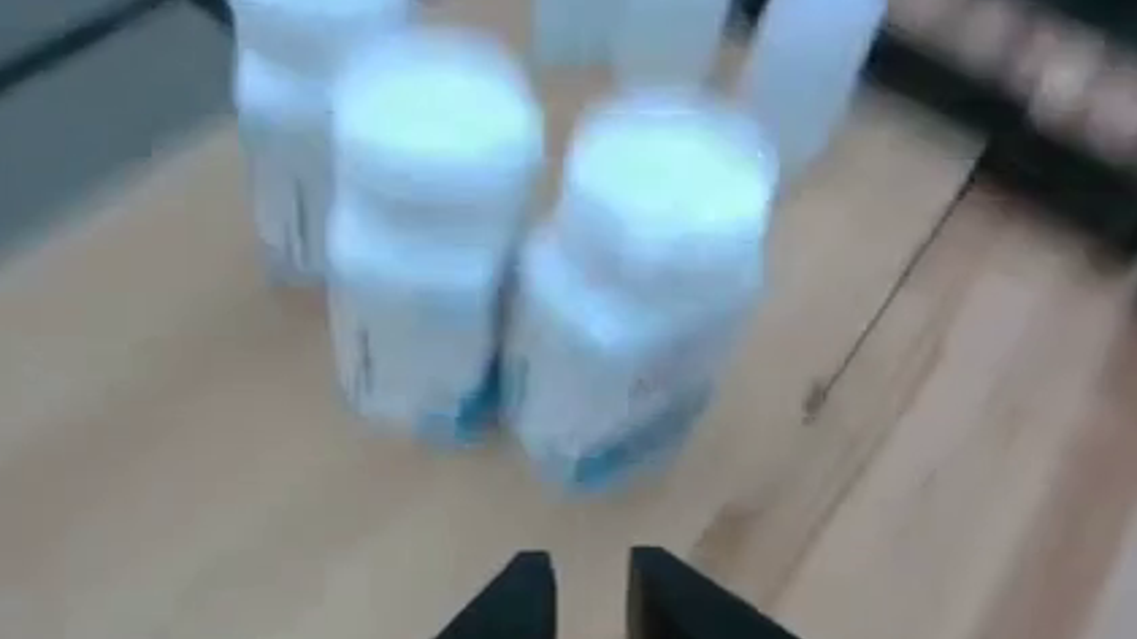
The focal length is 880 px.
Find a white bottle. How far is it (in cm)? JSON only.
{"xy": [439, 128], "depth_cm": 17.0}
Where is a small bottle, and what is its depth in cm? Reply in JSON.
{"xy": [827, 6], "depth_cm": 24.8}
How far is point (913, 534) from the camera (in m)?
0.396
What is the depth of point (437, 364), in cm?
19.8
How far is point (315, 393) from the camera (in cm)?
22.9
